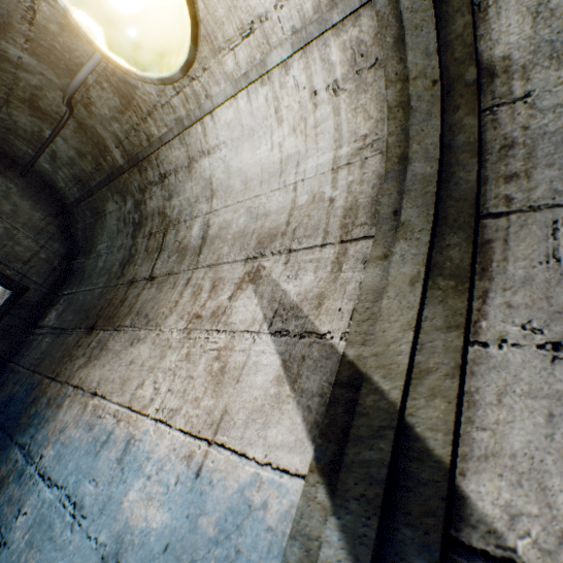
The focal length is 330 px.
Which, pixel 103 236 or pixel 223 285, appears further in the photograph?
pixel 103 236

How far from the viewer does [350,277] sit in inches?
37.6

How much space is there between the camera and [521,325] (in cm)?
60

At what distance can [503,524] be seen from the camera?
46 centimetres

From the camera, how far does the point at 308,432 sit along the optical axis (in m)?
0.74

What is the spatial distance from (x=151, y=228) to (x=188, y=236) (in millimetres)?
512

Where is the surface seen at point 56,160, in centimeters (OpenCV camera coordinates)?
(-183, -98, 281)

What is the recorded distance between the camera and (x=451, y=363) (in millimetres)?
603

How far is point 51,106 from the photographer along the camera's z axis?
229 cm

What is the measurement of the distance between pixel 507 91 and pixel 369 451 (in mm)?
959

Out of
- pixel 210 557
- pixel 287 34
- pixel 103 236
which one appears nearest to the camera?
pixel 210 557

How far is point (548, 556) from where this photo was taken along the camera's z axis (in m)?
0.41

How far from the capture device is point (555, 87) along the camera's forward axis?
2.56ft

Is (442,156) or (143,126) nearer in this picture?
(442,156)

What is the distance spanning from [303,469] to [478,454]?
1.14 feet

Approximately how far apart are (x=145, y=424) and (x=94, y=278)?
1915mm

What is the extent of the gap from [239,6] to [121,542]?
1865 mm

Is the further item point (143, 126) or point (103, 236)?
point (103, 236)

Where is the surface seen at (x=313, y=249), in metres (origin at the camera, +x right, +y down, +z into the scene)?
(0.12, -0.11, 1.14)

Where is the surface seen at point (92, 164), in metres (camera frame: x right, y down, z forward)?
(-1.42, -0.88, 2.59)

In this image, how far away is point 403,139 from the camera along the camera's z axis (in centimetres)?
100

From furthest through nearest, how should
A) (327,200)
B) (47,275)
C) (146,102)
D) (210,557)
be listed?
(47,275), (146,102), (327,200), (210,557)

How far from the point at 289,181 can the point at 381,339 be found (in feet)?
2.90
